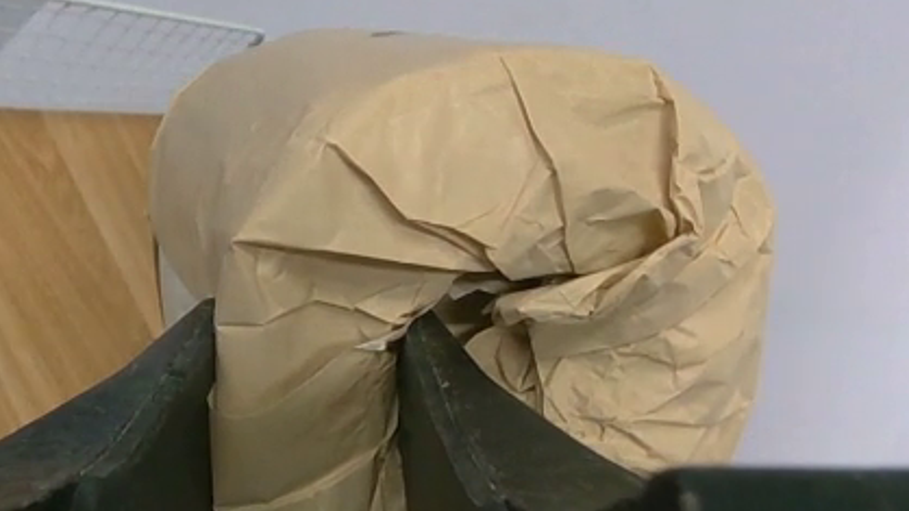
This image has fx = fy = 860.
how far the brown kraft paper towel roll seen at (x=353, y=181) from gripper fingers

3.8 cm

